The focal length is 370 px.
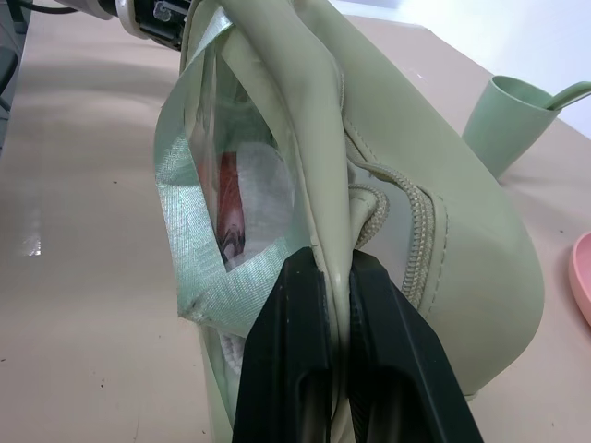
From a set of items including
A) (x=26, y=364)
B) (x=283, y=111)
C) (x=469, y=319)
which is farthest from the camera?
(x=26, y=364)

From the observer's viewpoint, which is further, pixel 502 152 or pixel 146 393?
pixel 502 152

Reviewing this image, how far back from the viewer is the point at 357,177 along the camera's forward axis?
105mm

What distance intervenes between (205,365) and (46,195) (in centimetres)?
17.6

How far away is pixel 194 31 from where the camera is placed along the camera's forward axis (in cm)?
18.7

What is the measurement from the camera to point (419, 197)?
0.313 feet

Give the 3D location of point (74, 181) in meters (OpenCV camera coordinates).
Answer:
(-0.167, -0.031, 0.278)

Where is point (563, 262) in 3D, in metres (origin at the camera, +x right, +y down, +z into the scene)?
(0.247, 0.037, 0.325)

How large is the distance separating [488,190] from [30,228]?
0.883 feet

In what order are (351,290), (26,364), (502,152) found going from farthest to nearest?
1. (502,152)
2. (26,364)
3. (351,290)

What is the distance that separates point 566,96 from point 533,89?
0.170 ft

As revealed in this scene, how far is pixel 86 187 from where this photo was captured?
0.276m

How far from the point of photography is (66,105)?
1.123 ft

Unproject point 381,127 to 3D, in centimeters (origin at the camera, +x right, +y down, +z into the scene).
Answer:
(2.9, -3.0, 11.7)

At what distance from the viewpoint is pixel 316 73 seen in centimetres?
11.1

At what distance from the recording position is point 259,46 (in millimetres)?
128

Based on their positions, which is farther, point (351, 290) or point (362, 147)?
point (362, 147)

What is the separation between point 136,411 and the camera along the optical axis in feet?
0.587

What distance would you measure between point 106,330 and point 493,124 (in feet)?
1.236

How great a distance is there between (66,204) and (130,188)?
0.149 ft

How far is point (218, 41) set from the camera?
0.164 meters

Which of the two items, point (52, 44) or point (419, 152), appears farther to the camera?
point (52, 44)

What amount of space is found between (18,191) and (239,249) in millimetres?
207
